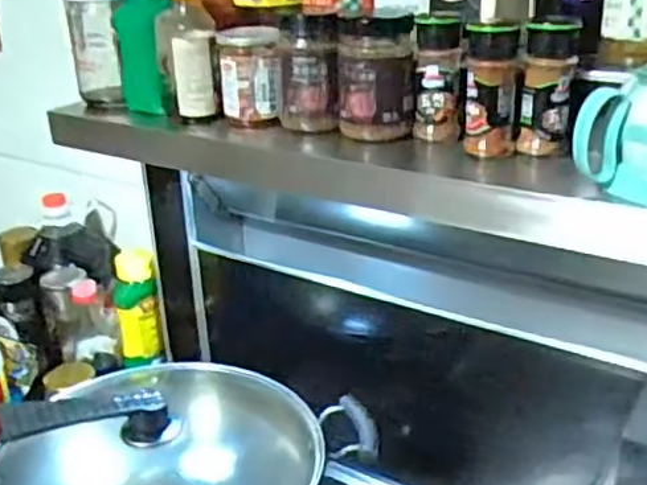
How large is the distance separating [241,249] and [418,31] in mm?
461

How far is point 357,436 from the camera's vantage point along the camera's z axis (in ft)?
2.570

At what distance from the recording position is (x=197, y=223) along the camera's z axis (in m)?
0.951

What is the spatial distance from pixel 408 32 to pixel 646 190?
9.13 inches

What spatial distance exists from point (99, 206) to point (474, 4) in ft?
2.362

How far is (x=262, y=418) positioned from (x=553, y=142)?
417 mm

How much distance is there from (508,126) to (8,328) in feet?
2.398

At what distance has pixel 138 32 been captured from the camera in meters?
0.776

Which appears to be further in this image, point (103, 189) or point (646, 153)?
point (103, 189)

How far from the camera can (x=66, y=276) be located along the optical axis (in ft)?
3.388

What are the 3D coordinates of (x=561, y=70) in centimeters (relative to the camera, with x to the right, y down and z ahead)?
(18.4, -13.3, 59.9)

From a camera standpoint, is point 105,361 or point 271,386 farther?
point 105,361

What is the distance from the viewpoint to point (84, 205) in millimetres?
1212

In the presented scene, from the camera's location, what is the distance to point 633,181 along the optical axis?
0.535m

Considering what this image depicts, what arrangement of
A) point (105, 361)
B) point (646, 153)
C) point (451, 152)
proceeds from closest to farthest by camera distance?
point (646, 153) → point (451, 152) → point (105, 361)

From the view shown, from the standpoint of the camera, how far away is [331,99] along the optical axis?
69.5 centimetres

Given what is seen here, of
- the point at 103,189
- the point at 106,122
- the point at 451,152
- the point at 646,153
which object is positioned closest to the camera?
the point at 646,153

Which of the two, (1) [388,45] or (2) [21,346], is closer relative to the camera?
(1) [388,45]

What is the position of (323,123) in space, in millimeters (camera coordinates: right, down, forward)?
(0, -109, 704)

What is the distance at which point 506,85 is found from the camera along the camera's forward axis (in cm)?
60.8

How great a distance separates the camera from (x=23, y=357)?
40.32 inches

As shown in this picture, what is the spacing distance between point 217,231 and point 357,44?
0.401 metres

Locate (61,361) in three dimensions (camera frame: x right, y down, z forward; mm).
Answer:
(-375, 171, 1100)
